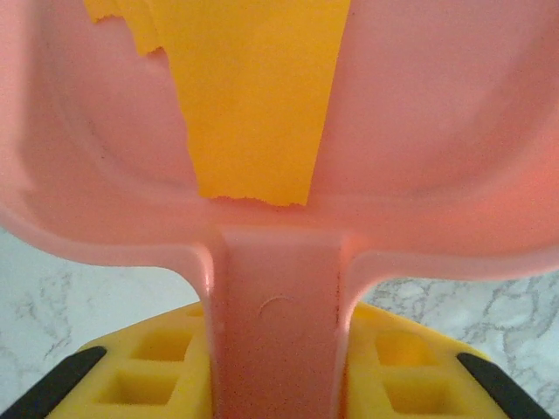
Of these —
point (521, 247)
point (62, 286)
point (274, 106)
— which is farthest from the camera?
point (62, 286)

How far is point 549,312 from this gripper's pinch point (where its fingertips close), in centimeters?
11.7

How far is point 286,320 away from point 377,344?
2.1 cm

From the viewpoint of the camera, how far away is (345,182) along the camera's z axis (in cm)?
8.4

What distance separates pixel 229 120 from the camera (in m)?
0.082

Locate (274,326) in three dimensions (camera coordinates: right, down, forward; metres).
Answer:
(-0.001, 0.023, 0.068)

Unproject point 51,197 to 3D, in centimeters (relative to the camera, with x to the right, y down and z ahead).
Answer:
(-4.9, -0.2, 7.3)

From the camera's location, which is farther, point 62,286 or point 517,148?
point 62,286

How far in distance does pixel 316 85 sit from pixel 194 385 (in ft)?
0.222

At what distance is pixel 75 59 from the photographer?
0.084 m

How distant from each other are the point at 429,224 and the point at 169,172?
2.52 inches

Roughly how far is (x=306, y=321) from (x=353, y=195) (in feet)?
0.109

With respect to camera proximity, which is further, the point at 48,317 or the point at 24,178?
the point at 48,317

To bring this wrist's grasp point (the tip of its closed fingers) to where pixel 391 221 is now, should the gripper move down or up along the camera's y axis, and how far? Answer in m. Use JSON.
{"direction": "up", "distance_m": 0.027}

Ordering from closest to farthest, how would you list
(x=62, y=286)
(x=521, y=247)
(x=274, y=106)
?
(x=521, y=247)
(x=274, y=106)
(x=62, y=286)

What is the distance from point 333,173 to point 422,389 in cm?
4.9

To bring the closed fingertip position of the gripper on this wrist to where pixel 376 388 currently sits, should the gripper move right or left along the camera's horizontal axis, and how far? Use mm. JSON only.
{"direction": "right", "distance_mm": 16}

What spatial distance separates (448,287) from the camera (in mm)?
141

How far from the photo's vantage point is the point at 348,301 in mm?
63

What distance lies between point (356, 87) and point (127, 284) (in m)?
0.155

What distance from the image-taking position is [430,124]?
8.0 centimetres

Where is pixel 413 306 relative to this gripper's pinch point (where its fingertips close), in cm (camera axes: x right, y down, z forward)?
(5.8, 1.3, 5.2)

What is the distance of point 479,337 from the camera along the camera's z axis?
14.7cm

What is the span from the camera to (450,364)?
0.213ft

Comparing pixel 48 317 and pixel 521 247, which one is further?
pixel 48 317

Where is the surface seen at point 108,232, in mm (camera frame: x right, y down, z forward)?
(-34, 5, 68)

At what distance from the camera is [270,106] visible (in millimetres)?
80
